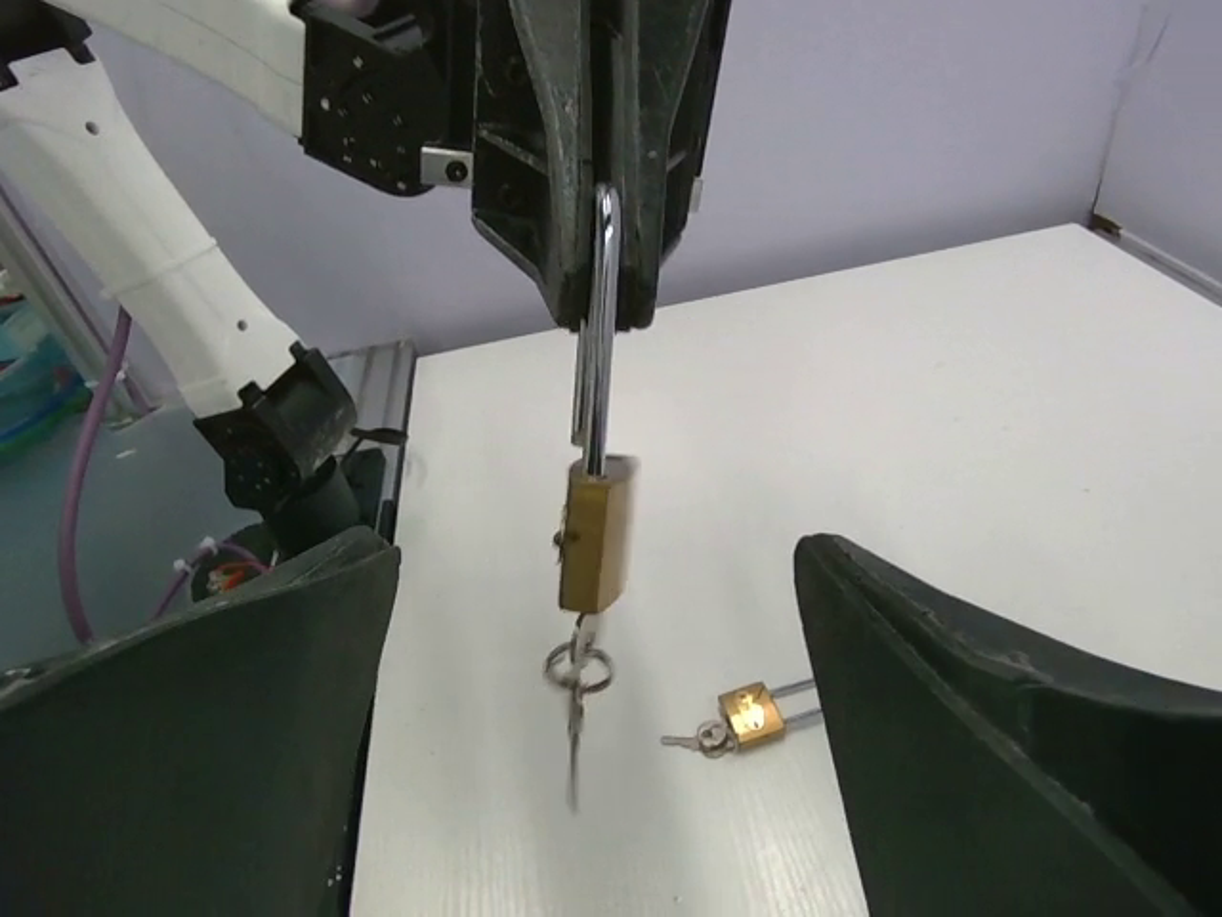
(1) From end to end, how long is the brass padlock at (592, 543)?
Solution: Somewhere around 2.6 cm.
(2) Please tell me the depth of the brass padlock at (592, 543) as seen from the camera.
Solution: Close to 13.6 cm.
